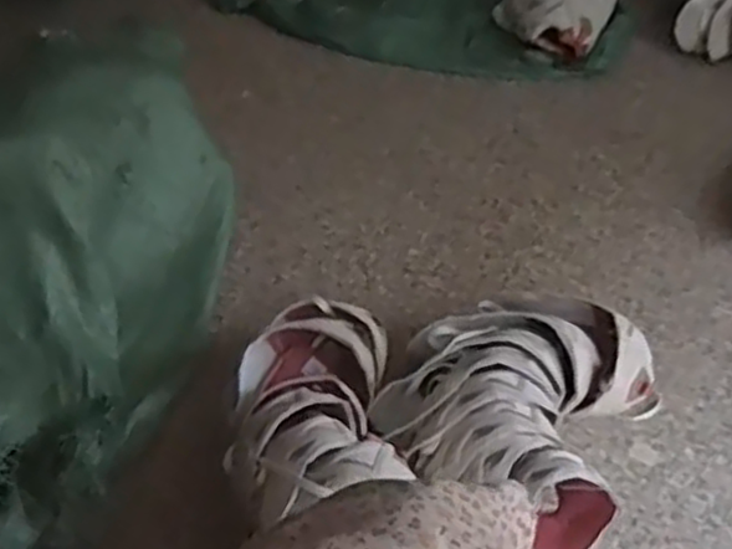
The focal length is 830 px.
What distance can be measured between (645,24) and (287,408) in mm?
1211

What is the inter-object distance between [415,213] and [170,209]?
15.85 inches

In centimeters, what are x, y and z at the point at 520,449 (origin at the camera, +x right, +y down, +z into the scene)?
(15.4, 18.4, 87.5)

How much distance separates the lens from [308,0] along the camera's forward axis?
1.793 metres

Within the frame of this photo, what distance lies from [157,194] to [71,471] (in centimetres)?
44.4

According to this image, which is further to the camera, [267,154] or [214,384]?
[267,154]

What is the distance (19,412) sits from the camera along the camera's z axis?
0.946m

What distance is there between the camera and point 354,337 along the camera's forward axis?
3.311ft

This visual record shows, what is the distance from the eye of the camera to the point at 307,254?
50.59 inches

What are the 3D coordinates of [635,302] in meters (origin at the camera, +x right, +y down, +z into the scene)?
(0.372, 0.047, 1.249)

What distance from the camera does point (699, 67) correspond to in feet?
5.521

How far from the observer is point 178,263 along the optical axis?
1152 millimetres

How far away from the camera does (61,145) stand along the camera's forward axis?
3.412 ft

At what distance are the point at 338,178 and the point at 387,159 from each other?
96mm

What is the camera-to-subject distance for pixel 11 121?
106.4 centimetres

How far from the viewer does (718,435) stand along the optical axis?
42.47 inches

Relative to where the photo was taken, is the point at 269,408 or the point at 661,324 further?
the point at 661,324

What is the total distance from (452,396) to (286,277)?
393mm

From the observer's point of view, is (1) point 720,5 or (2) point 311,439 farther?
(1) point 720,5

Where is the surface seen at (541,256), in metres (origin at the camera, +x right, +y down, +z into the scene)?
(0.254, -0.021, 1.313)

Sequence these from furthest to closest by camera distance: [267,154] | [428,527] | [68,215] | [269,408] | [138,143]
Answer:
[267,154] → [138,143] → [68,215] → [269,408] → [428,527]

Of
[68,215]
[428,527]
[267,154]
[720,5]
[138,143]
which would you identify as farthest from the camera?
[720,5]

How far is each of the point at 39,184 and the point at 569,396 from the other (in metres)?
0.694
